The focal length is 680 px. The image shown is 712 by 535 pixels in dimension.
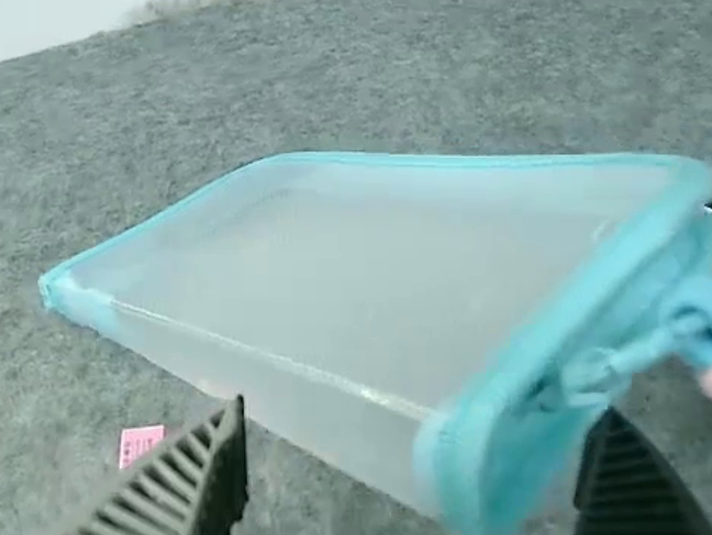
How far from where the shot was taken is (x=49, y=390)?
9.99 inches

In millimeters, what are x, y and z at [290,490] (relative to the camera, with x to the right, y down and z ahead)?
(-22, 74, 223)

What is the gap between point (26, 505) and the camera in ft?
0.751

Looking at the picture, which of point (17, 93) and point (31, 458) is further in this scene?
point (17, 93)

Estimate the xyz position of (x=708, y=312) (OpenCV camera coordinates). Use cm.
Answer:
(5.8, 0.8, 11.7)

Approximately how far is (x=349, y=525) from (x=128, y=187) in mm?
181

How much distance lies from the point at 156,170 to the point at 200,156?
0.021m

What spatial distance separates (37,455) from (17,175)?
0.144 meters

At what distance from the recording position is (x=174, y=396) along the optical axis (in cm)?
24.7

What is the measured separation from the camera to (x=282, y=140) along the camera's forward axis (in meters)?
0.309

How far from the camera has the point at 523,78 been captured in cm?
31.5

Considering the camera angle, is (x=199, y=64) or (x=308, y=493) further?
(x=199, y=64)

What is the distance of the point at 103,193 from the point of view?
307 mm

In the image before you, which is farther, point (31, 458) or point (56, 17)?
point (56, 17)

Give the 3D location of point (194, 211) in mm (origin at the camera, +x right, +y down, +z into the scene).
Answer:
(-69, -24, 290)

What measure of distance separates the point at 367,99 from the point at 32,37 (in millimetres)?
215

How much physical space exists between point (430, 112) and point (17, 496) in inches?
8.92

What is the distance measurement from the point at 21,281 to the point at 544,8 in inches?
10.64

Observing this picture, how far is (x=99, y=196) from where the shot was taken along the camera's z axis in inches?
12.03

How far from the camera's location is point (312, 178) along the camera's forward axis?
0.293m

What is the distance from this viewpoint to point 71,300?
0.263 m
